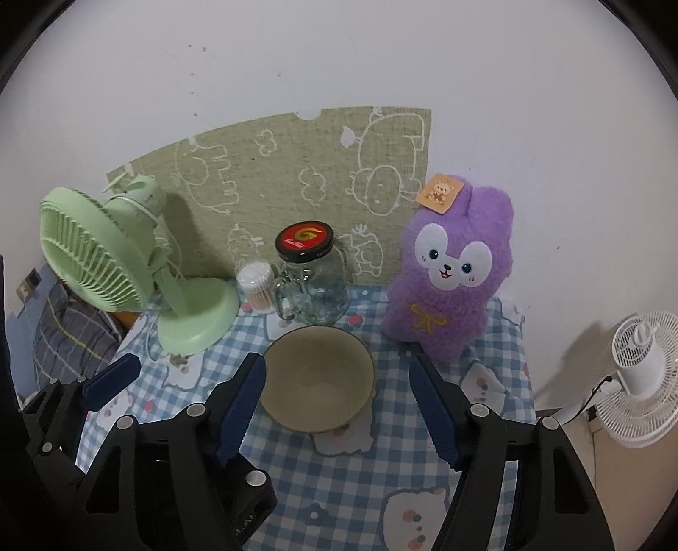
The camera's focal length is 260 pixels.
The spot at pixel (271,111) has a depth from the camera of 10.0 inches.
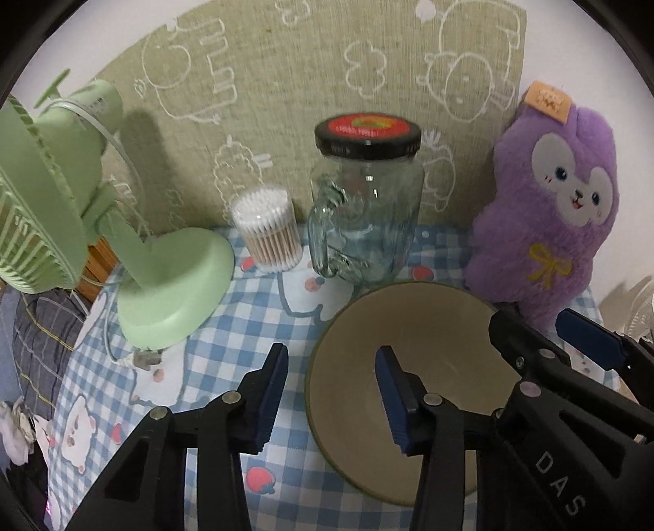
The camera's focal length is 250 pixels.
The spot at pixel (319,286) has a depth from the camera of 9.3 inches.
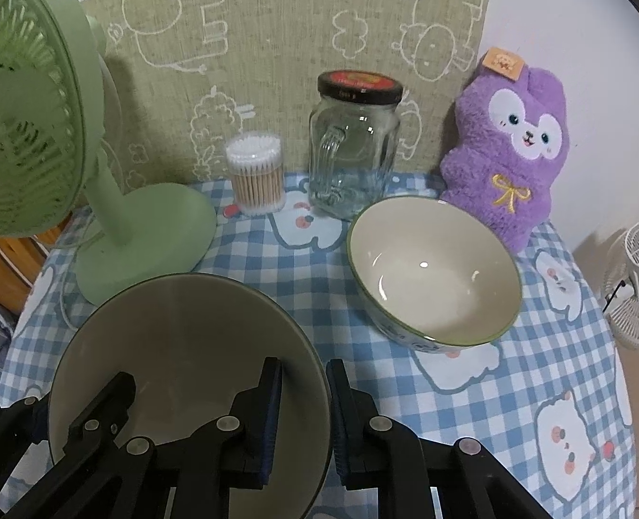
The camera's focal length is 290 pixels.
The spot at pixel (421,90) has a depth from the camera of 10.7 inches.
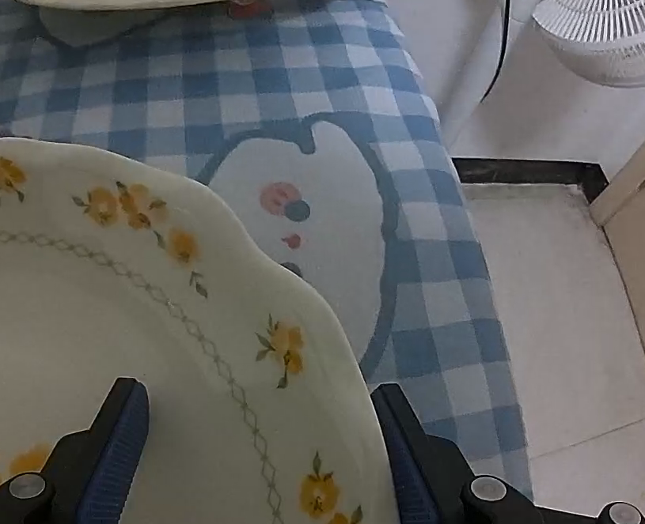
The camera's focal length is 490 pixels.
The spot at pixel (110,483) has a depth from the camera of 3.2 inches.
